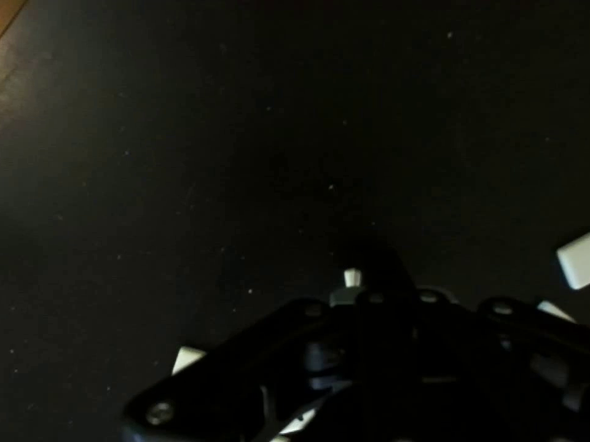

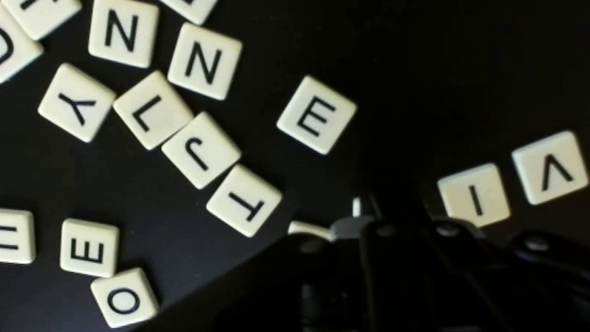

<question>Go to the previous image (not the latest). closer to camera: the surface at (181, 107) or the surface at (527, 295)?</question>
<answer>The surface at (181, 107)</answer>
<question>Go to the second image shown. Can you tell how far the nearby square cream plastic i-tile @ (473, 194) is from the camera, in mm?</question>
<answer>~175 millimetres</answer>
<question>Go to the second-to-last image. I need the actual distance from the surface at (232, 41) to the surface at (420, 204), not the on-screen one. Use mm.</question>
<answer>~92 millimetres</answer>
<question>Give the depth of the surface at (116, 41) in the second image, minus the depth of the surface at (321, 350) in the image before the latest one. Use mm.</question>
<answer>43 millimetres</answer>
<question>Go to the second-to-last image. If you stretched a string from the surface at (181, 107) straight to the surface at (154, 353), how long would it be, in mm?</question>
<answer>~92 millimetres</answer>
